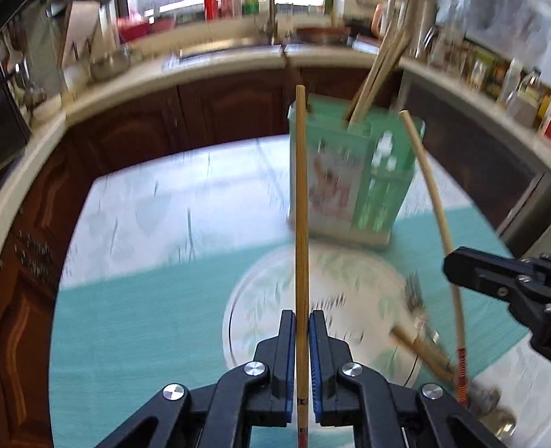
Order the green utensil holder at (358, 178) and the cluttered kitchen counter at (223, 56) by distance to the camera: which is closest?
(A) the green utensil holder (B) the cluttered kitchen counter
(A) the green utensil holder
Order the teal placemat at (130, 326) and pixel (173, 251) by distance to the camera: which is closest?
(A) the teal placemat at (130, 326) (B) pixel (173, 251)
(A) the teal placemat at (130, 326)
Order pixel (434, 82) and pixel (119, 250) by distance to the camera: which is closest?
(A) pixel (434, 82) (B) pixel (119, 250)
(B) pixel (119, 250)
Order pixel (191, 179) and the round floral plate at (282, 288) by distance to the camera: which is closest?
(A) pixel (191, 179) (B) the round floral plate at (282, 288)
(B) the round floral plate at (282, 288)
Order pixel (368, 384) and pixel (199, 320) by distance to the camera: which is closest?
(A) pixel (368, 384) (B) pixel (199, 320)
(A) pixel (368, 384)
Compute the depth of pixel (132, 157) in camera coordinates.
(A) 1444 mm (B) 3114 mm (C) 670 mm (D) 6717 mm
(C) 670 mm
